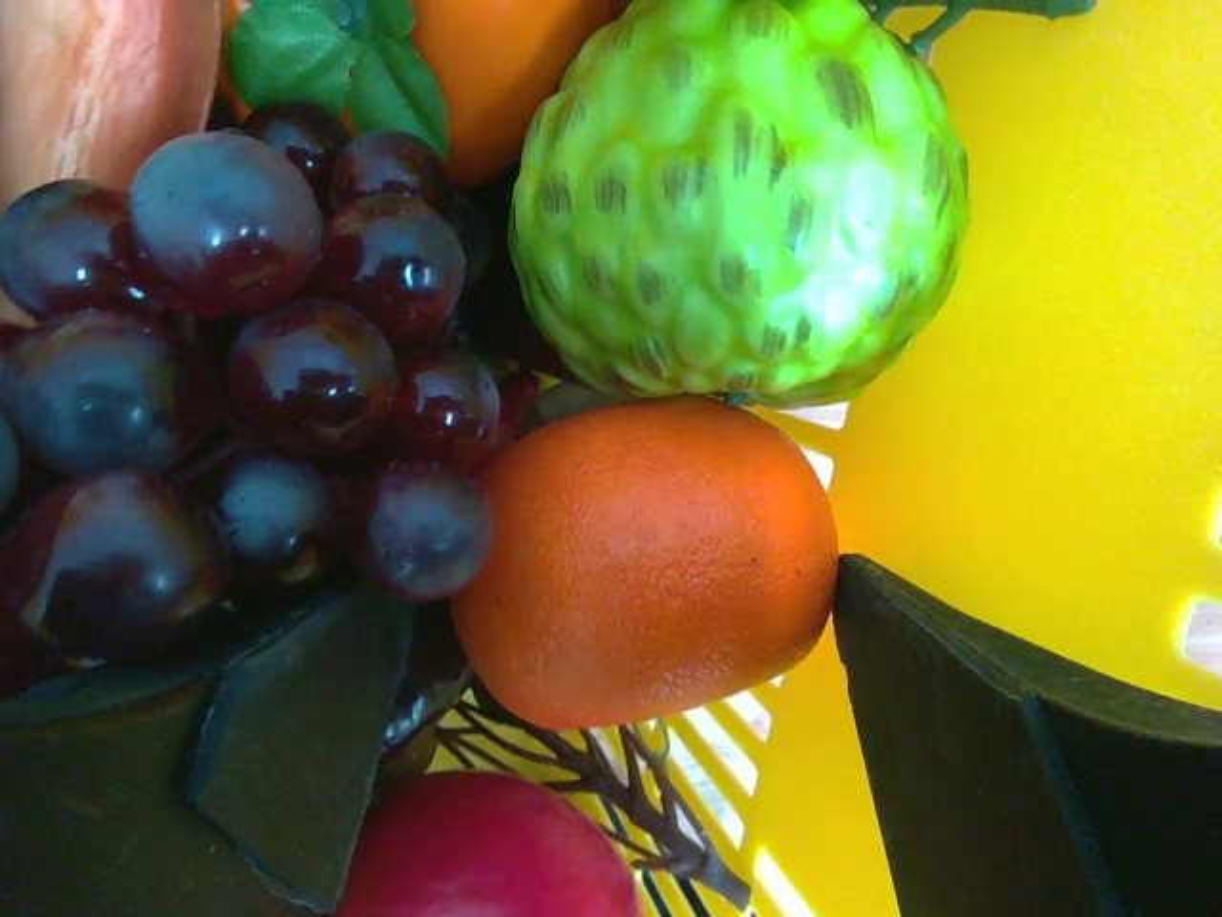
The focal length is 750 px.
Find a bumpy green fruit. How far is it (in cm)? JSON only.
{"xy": [736, 191], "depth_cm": 10.2}
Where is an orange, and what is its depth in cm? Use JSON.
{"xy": [652, 554], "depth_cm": 12.2}
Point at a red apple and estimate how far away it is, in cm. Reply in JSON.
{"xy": [487, 851], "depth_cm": 14.9}
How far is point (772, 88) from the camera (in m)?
0.10
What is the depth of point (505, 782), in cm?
16.5
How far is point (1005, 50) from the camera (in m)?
0.13
